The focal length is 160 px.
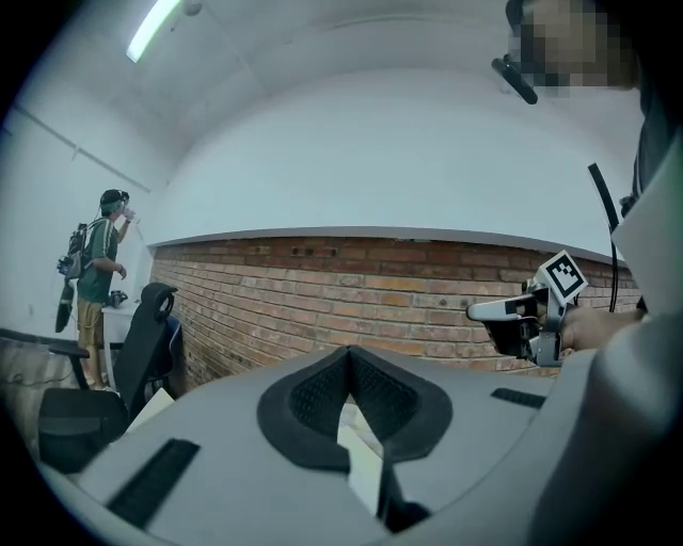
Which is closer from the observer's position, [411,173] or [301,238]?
[411,173]

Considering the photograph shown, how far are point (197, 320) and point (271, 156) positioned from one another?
1146mm

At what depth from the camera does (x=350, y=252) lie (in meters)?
0.68

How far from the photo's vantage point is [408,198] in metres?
0.52

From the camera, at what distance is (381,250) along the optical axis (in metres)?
0.65

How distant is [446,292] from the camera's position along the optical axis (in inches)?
21.71

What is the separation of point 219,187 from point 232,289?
70.1 centimetres

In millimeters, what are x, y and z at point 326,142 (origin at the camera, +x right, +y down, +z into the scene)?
(-93, -643, 679)

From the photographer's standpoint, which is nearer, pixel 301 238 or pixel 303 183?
pixel 303 183

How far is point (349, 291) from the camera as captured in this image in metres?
0.65

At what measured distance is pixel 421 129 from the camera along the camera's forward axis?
1.872 feet

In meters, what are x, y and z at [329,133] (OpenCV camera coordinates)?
(-0.081, -0.716, 0.691)

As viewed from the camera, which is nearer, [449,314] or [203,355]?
[449,314]

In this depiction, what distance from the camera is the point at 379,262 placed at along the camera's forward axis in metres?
0.64

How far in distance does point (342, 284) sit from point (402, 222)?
33.4 centimetres

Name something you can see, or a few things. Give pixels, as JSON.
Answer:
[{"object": "distant person", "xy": [101, 267]}]

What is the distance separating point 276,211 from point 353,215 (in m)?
0.34

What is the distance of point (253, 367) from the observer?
2.200 feet
